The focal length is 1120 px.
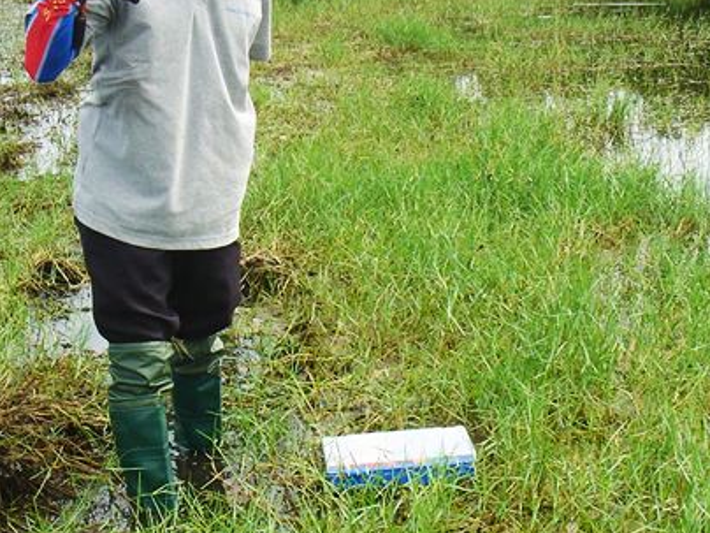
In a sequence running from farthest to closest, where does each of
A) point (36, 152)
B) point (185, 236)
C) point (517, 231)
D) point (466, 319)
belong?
point (36, 152) > point (517, 231) > point (466, 319) > point (185, 236)

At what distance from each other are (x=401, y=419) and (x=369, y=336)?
0.56 m

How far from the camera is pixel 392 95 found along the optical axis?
6.97 m

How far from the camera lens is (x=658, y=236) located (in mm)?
4495

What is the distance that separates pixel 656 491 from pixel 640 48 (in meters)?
7.06

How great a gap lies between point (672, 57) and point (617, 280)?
5.27m

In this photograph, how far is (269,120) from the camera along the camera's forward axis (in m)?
6.65

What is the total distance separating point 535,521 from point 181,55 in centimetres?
133

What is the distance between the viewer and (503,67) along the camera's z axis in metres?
8.19

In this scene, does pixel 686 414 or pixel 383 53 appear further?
pixel 383 53

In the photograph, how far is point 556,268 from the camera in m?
3.93

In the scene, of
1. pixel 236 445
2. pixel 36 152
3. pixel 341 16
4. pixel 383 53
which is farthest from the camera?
pixel 341 16

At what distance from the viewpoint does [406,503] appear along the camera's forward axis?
2707 millimetres

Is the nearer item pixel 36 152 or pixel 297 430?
pixel 297 430

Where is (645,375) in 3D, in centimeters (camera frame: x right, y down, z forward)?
(83, 31, 319)

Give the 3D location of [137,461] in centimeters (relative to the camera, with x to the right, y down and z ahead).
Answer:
(-52, 46, 262)

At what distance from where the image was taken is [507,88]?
751 centimetres

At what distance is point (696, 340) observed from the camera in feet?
11.2

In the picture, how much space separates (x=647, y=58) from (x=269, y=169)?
462 cm

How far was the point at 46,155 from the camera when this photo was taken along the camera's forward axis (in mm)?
6257

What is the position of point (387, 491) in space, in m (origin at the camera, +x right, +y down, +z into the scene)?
(0.08, 0.54, 2.65)

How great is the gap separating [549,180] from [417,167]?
2.06ft

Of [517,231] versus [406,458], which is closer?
[406,458]
